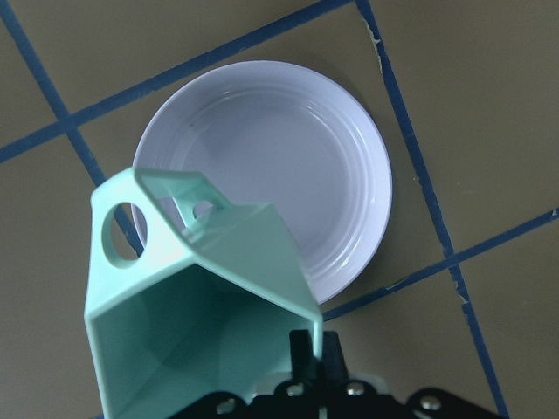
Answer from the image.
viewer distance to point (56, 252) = 32.8 centimetres.
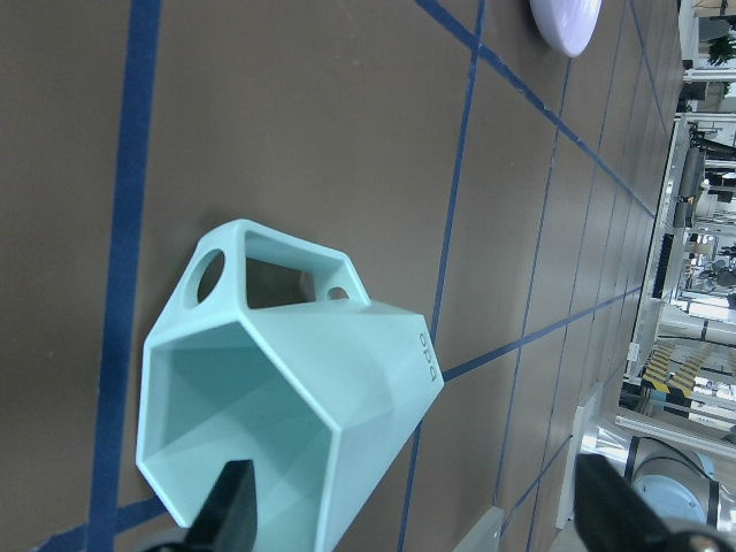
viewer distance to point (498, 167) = 51.5 centimetres.
